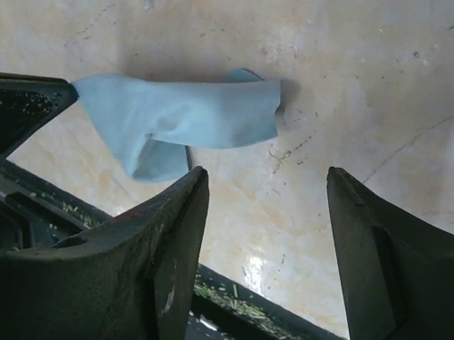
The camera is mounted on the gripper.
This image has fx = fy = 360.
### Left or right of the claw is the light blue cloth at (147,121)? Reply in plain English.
Compared with the jaws, the light blue cloth at (147,121) is off to the left.

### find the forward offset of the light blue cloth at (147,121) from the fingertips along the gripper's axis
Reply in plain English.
The axial distance from the jaws to the light blue cloth at (147,121) is 3.8 cm.

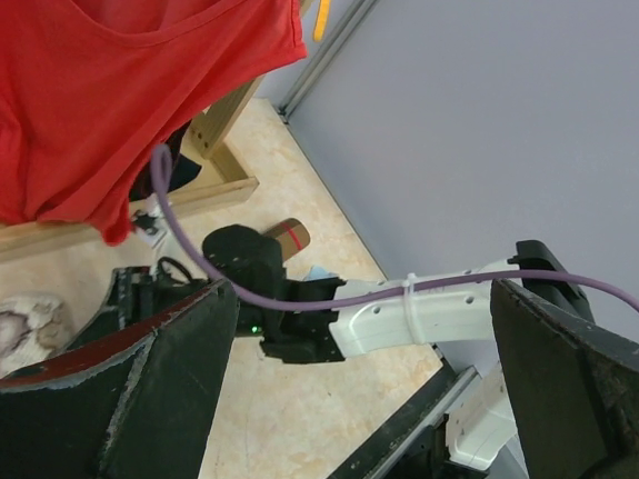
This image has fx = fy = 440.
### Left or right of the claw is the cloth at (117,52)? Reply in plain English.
Compared with the jaws, the cloth at (117,52) is off to the left.

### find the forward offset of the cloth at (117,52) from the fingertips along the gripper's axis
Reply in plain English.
The axial distance from the jaws to the cloth at (117,52) is 27.1 cm.

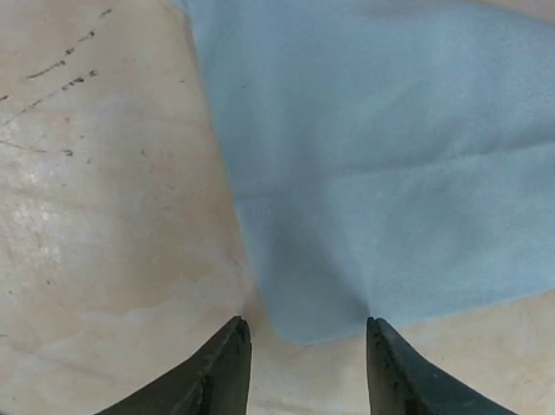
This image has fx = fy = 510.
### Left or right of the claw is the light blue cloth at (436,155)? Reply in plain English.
Compared with the jaws, the light blue cloth at (436,155) is off to the right.

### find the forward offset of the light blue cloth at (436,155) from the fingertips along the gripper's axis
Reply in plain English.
The axial distance from the jaws to the light blue cloth at (436,155) is 3.2 cm.

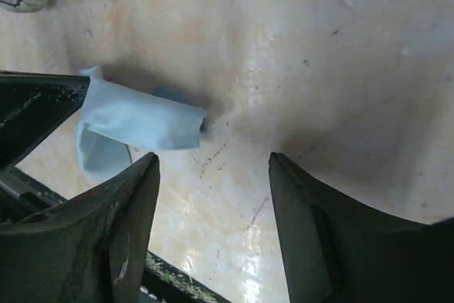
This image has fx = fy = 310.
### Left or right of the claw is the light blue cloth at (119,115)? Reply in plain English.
Compared with the jaws, the light blue cloth at (119,115) is off to the left.

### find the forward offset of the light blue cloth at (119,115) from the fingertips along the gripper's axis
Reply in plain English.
The axial distance from the jaws to the light blue cloth at (119,115) is 3.5 cm.

